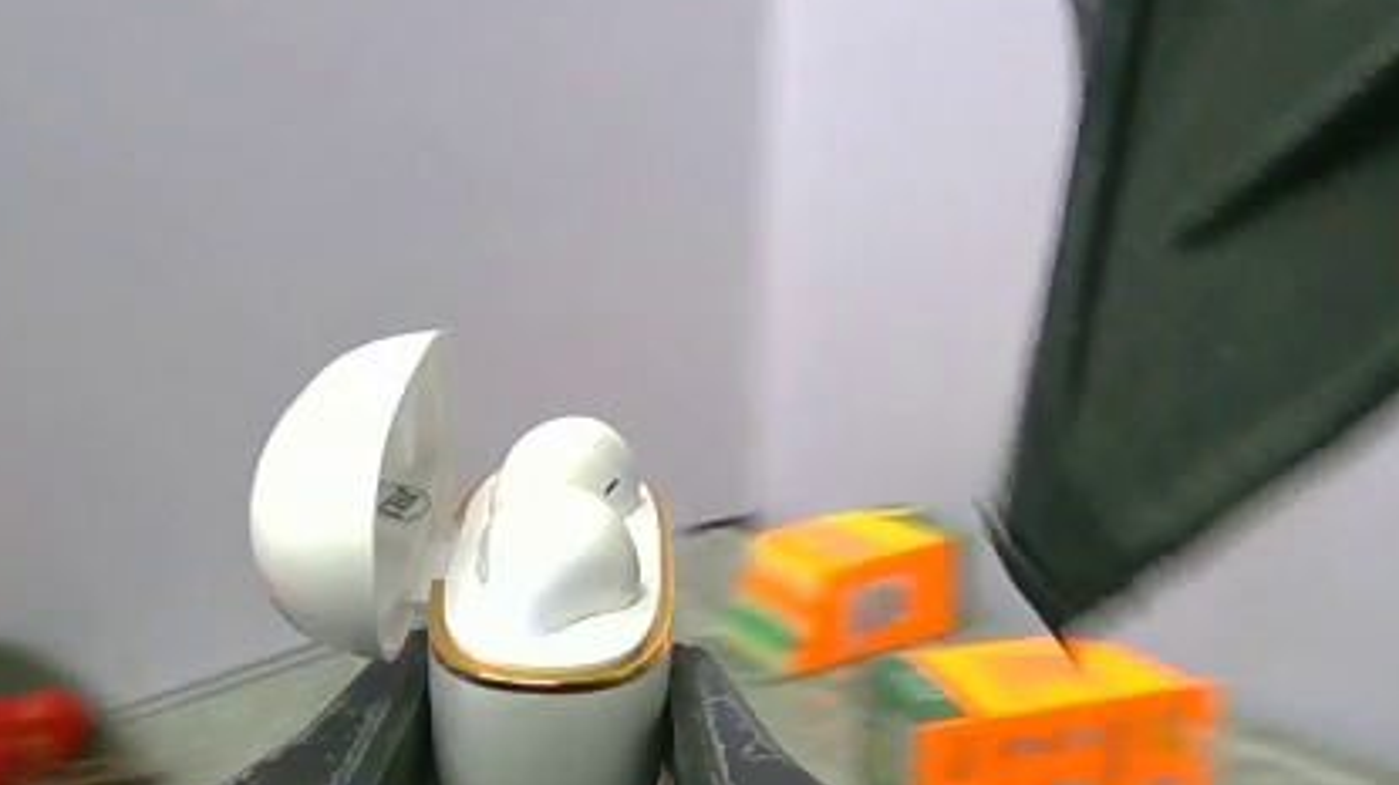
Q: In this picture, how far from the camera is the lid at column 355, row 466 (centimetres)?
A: 11.4 centimetres
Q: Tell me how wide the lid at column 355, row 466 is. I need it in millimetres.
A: 17 millimetres
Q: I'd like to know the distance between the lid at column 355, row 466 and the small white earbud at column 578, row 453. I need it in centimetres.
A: 2.2 centimetres
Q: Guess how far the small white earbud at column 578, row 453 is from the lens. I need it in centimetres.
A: 12.6 centimetres
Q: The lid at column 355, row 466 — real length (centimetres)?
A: 3.0 centimetres
